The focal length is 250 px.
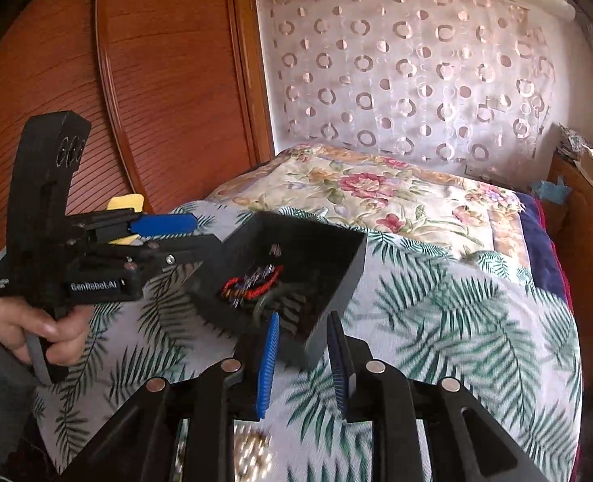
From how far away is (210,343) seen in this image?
0.213 m

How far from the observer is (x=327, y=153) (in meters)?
1.329

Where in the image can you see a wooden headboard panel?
[163, 86]

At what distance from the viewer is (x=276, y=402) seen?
16.4 cm

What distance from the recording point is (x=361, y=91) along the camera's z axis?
1650 millimetres

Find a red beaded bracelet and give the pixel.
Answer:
(250,286)

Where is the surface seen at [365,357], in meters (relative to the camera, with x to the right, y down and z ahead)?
(0.025, 0.043, 0.082)

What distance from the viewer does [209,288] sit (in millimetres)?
231

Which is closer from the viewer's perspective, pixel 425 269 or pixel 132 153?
pixel 425 269

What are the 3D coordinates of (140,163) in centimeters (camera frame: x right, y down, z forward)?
(-58.9, -30.0, 77.5)

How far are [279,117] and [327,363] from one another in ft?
7.630

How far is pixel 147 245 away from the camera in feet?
0.422

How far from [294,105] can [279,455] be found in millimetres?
2309

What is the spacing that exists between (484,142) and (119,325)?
84.22 inches

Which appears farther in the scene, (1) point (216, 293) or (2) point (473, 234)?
(2) point (473, 234)

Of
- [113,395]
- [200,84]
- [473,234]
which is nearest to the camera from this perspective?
[113,395]

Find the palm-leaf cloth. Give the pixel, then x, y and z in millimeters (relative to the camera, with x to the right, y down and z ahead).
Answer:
(445, 320), at (143, 75, 199)

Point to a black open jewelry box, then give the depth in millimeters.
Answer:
[336,264], 251 millimeters

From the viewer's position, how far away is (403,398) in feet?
0.190

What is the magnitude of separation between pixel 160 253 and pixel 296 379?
0.141 metres

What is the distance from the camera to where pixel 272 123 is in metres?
2.198
